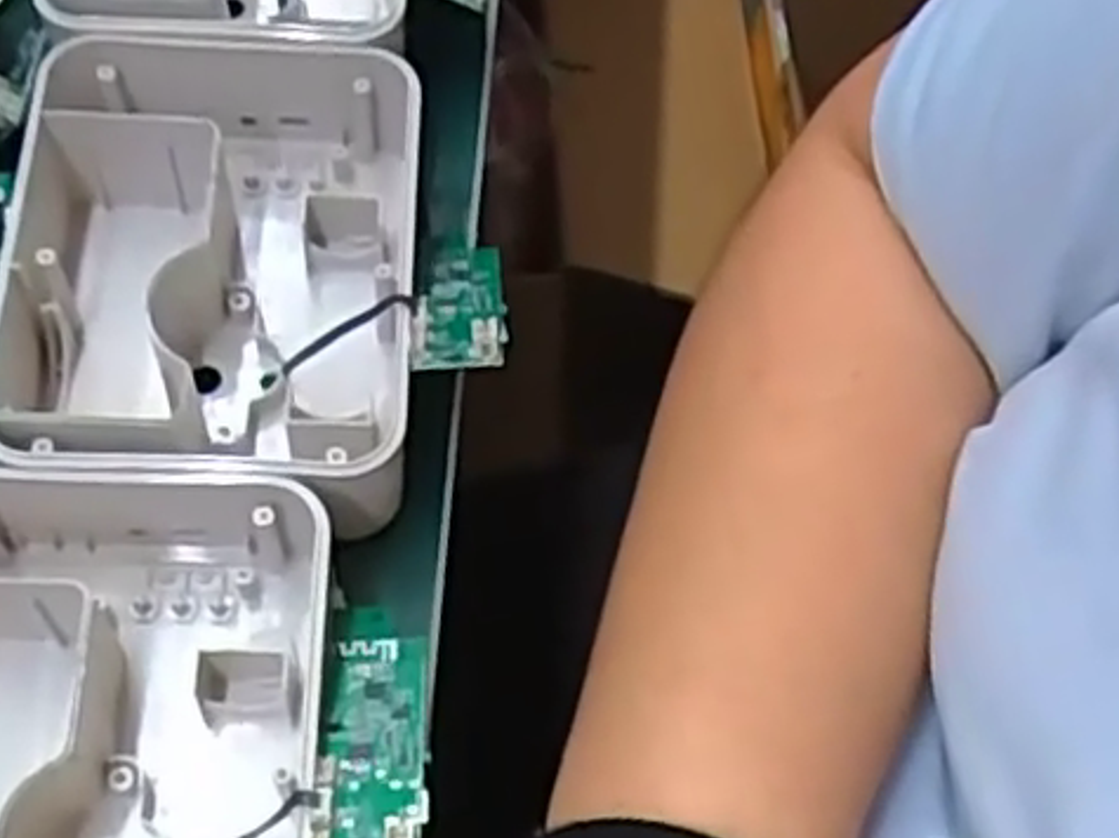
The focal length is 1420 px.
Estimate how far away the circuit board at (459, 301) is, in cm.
36.0
